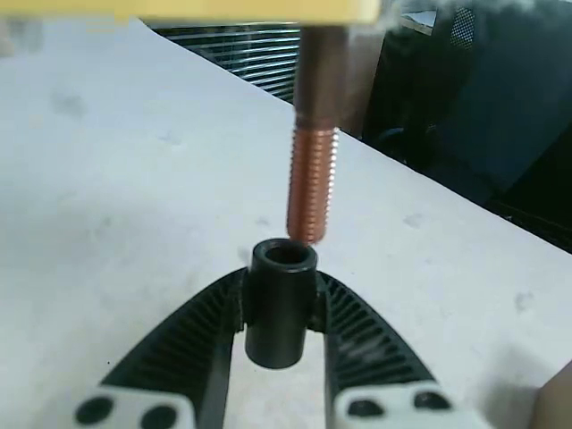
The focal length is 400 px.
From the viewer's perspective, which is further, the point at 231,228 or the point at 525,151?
the point at 525,151

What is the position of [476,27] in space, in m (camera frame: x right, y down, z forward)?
(0.193, -0.200, 0.431)

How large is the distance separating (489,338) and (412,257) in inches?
3.26

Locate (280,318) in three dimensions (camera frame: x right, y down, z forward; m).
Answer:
(-0.004, 0.030, 0.119)

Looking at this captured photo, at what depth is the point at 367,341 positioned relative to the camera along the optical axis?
9.7 centimetres

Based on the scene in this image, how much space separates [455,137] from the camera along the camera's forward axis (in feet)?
1.544

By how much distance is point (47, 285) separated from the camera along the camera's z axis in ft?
0.771

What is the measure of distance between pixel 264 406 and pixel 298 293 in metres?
0.123

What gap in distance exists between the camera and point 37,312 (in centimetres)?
22.0

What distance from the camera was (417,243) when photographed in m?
0.357

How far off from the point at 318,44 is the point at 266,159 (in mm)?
337

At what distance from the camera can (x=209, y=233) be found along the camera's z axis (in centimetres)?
30.3

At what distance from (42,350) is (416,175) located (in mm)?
387

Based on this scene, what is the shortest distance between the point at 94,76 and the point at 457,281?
1.423 feet

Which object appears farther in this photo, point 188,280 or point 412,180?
point 412,180

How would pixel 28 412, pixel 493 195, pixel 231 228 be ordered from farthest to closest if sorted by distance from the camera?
pixel 493 195, pixel 231 228, pixel 28 412

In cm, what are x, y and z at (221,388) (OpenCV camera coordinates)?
(-1.7, 4.0, 9.4)

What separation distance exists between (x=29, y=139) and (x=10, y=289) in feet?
0.540

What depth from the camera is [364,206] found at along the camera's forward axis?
0.384 metres

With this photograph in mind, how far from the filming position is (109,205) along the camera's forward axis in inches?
11.83

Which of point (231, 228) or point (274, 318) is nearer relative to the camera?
point (274, 318)

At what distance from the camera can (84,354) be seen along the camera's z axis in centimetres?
20.9

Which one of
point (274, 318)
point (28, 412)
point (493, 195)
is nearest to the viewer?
point (274, 318)
